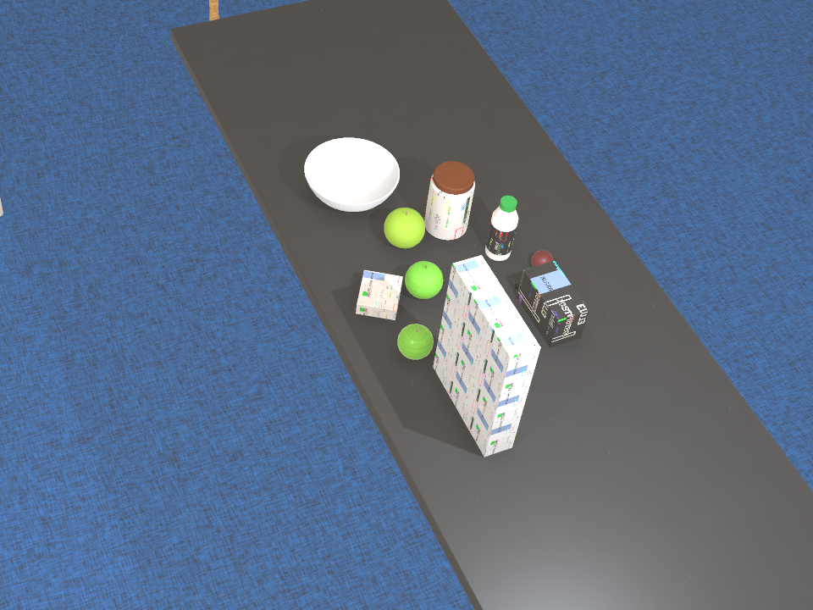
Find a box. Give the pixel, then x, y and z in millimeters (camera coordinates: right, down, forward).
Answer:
[379,295], at (-47, -17, 2292)

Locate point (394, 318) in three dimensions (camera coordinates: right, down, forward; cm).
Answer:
(-2.2, 2.3, 228.9)

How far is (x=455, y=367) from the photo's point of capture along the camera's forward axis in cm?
213.8

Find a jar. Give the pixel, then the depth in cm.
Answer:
(450, 200), 234.2 cm

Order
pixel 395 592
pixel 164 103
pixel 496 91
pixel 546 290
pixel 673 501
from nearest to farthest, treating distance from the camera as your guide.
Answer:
pixel 673 501 < pixel 546 290 < pixel 496 91 < pixel 395 592 < pixel 164 103

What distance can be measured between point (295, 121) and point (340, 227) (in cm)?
29.8

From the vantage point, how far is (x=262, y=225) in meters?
3.621

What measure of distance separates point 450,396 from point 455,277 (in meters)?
0.253

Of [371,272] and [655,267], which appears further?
[655,267]

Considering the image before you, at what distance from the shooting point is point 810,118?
4.145 meters

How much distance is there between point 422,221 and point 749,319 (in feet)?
4.978

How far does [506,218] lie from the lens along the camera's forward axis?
2331 millimetres

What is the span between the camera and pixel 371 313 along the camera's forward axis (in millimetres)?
2287

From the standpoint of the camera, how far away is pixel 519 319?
6.456 feet

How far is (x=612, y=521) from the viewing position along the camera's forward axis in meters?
2.074

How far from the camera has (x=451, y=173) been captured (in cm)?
235.1

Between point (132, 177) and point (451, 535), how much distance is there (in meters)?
2.001

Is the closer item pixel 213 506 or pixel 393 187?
pixel 393 187

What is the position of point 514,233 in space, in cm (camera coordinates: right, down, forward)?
(19.7, -13.0, 236.8)
